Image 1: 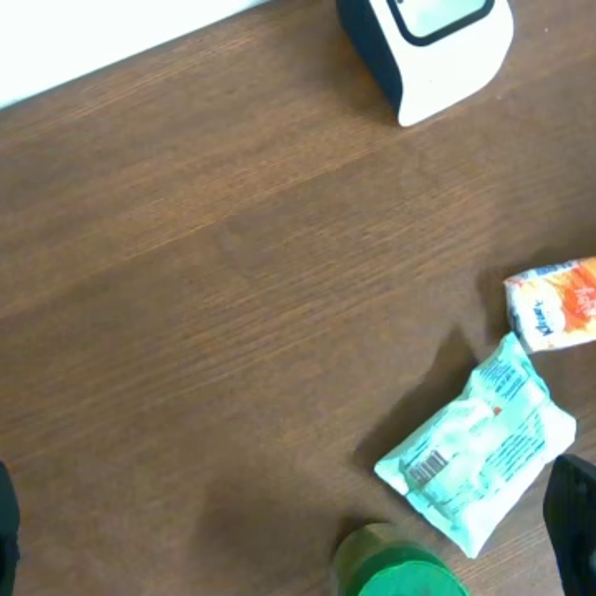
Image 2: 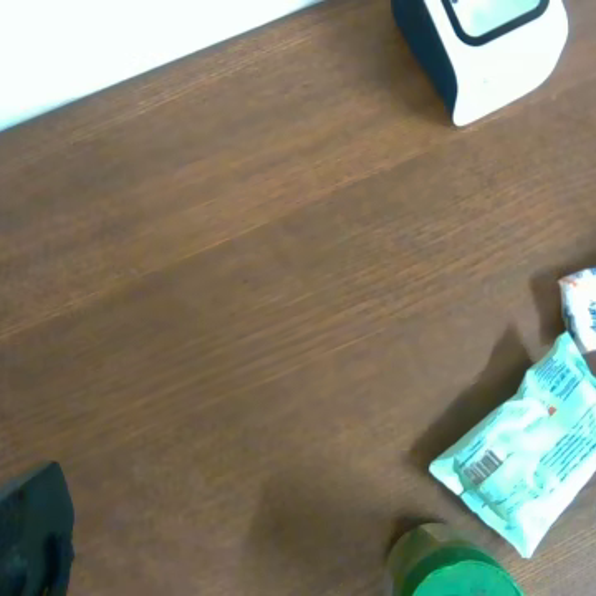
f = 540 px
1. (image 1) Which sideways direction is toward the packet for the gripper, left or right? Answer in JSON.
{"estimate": "right"}
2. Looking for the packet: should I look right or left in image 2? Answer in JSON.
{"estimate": "right"}
